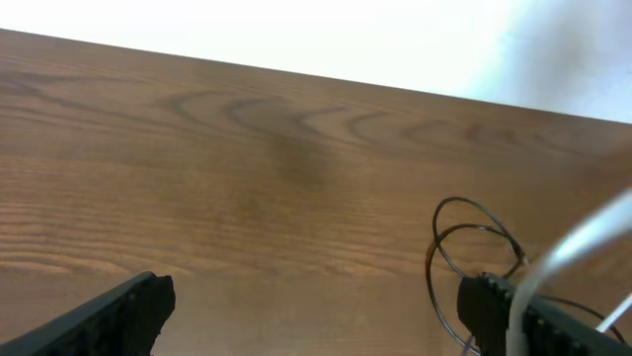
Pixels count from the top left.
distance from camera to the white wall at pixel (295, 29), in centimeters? About 49.4 centimeters from the camera.
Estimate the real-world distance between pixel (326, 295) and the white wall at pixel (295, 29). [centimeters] Around 39.3 centimeters.
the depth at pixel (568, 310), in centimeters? 49.7 centimeters, roughly.
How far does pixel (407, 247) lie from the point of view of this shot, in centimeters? It's 47.9 centimeters away.
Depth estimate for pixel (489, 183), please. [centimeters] Estimated at 57.2 centimeters.
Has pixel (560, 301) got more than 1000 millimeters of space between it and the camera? no
